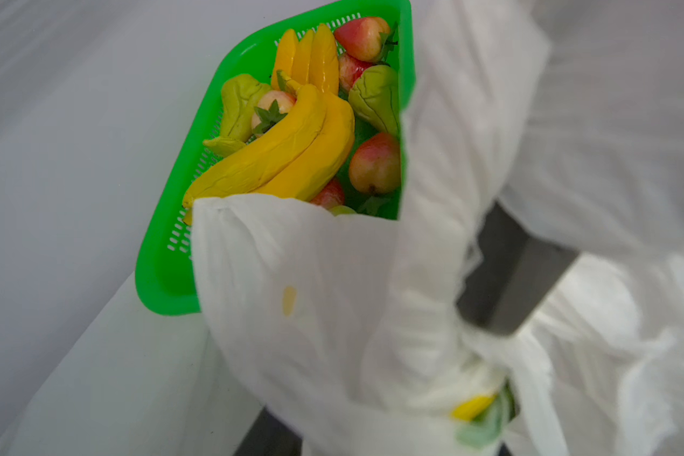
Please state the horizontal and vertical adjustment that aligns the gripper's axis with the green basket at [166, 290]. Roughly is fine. left: 17 centimeters / down: 12 centimeters
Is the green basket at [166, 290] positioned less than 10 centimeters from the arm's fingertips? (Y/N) N
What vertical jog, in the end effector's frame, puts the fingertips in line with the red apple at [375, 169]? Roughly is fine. down: 6 centimeters
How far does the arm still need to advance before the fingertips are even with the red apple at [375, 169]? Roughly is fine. 27 centimeters
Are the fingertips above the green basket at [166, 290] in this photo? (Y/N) N
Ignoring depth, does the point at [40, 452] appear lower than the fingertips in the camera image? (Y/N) Y
